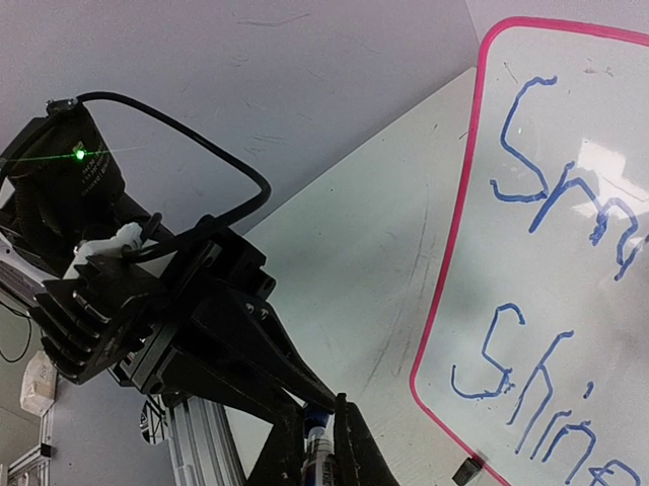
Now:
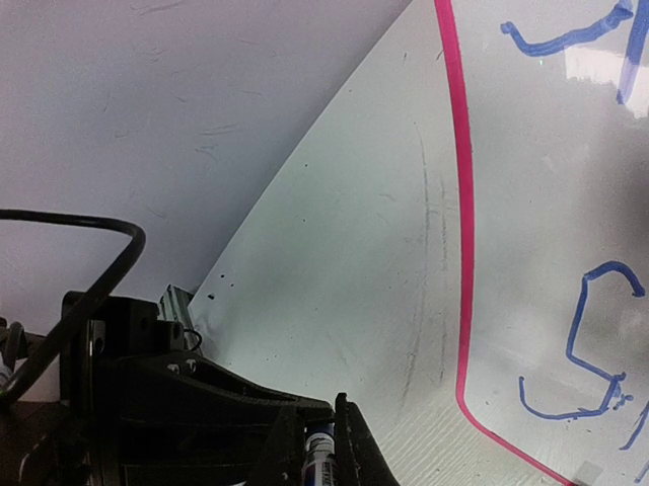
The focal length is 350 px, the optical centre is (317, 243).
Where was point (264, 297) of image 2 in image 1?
hidden
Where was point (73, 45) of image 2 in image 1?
[174, 27]
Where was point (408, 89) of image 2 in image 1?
[429, 156]
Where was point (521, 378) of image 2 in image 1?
[454, 366]
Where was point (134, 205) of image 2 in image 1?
[179, 177]
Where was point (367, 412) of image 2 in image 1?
[338, 386]
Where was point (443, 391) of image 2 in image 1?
[398, 381]
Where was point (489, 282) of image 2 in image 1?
[448, 303]
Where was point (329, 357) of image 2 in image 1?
[317, 341]
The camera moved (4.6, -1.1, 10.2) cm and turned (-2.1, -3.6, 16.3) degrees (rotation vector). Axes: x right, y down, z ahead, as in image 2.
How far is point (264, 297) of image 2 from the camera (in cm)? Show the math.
In image 1: hidden, so can't triangulate
Estimated depth ≈ 42.4 cm
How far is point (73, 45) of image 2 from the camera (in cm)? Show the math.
In image 1: (174, 27)
Lens distortion: too large to triangulate
Estimated depth ≈ 32.7 cm
